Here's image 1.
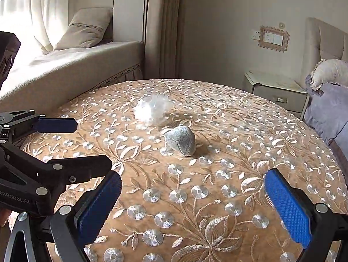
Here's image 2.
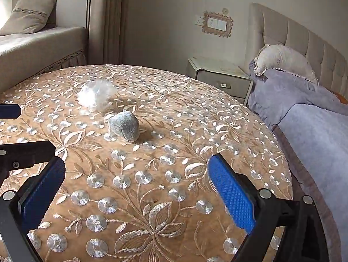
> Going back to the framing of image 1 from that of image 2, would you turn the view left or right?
Left.
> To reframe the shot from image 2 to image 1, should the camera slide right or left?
Left.
